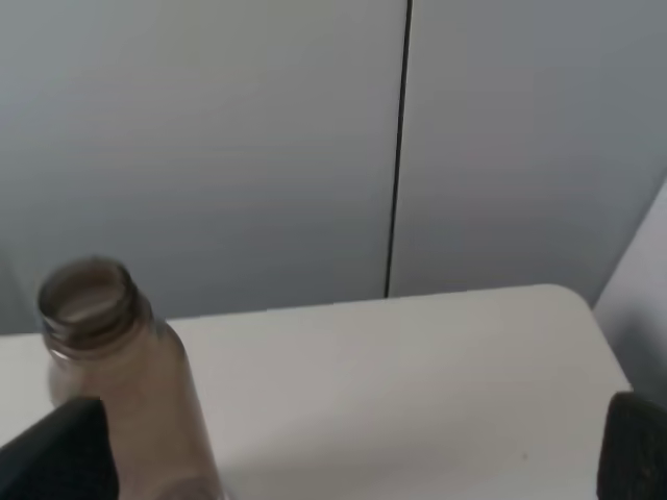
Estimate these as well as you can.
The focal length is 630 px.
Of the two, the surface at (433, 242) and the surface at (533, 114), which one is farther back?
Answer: The surface at (433, 242).
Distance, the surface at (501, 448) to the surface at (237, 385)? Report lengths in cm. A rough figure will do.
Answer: 22 centimeters.
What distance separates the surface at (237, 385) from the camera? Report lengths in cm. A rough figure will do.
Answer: 53 centimeters.
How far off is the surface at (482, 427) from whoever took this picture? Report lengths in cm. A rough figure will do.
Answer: 49 centimeters.
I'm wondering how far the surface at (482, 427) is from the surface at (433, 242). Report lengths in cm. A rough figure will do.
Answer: 27 centimeters.
